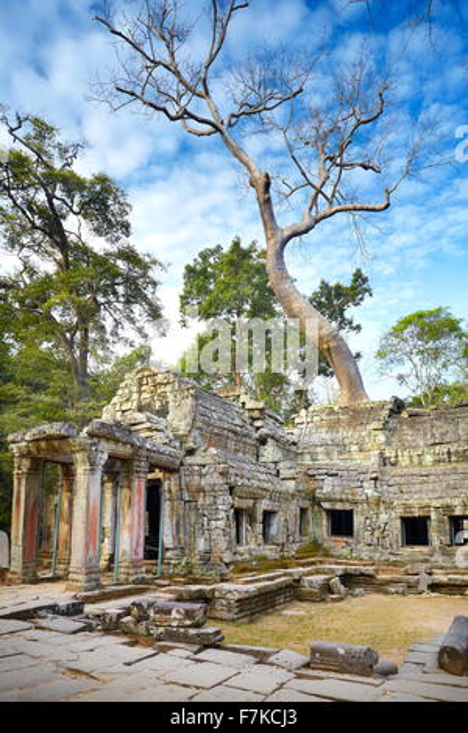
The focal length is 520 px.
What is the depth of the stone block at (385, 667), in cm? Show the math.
Opposite edges: (374, 668), (398, 668)
Physical size ≈ 22.6 cm
Apparent size = 398 - 374 = 24 px
Distance = focal length * physical size / apparent size = 520 * 22.6 / 24 = 489.7 cm
